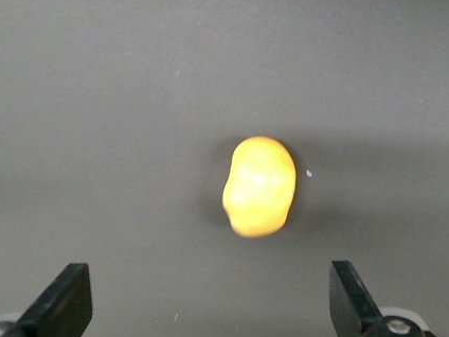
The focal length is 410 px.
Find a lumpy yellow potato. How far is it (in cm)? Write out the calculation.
Location: (258, 192)
Endpoints: (247, 236), (272, 139)
Span in pixels = sqrt((272 - 247)**2 + (236 - 139)**2) = 100 px
True span ~ 9.5 cm
Depth = focal length * true span / span in pixels = 410 * 9.5 / 100 = 39.0 cm
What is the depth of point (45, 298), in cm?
12.4
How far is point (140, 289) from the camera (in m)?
0.44
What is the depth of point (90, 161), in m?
0.42
